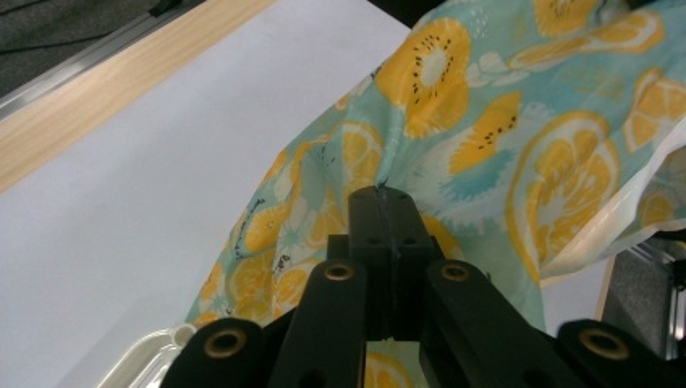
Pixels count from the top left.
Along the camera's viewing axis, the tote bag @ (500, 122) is 116 millimetres out.
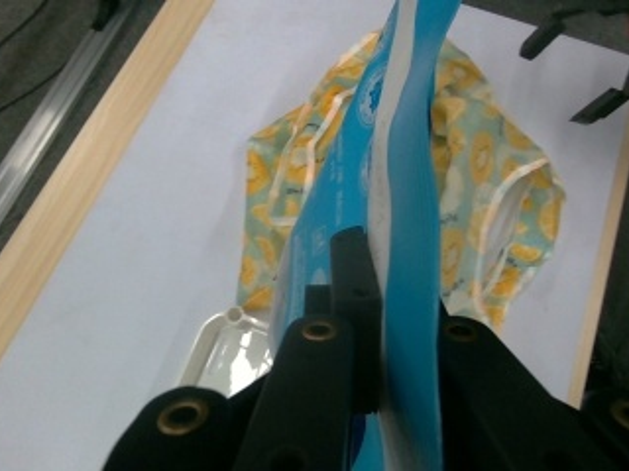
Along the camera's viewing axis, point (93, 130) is 479 millimetres out.
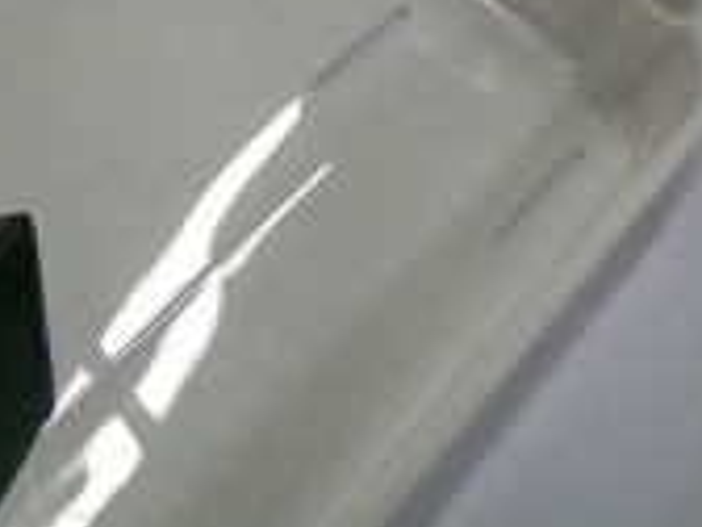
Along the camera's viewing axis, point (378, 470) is 182 millimetres out.
